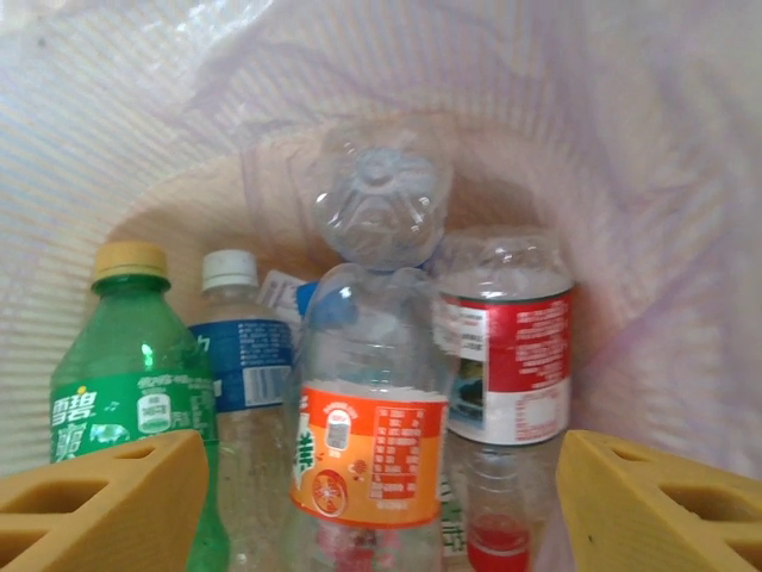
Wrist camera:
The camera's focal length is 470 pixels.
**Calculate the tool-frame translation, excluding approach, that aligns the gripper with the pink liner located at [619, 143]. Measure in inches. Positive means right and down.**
[2, -2]

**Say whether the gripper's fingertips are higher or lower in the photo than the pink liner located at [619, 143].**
lower

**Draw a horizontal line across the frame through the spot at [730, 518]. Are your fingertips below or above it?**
above

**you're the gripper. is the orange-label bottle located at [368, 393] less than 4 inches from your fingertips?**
yes

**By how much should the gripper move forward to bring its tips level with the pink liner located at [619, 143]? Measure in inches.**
2

